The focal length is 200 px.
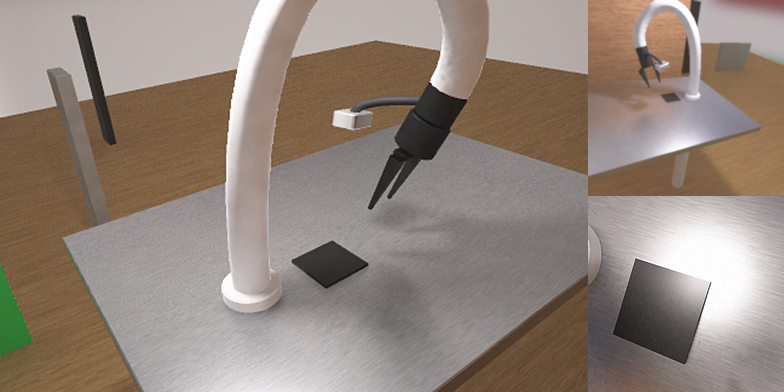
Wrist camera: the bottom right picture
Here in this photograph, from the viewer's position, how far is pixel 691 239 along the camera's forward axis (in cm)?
21.0

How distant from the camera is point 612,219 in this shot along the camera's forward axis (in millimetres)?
242

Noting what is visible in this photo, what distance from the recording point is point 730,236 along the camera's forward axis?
0.20 meters

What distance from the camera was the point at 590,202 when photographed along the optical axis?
253 mm

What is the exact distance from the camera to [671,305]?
0.693 ft

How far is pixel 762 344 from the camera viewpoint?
18.5 cm

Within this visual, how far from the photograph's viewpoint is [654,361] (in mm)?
223

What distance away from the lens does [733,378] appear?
0.19 metres

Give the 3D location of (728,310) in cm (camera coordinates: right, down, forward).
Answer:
(4.4, 1.7, 19.6)

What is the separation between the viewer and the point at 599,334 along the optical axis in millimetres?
246

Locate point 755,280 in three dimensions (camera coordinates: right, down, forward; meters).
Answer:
(0.069, -0.013, 0.188)
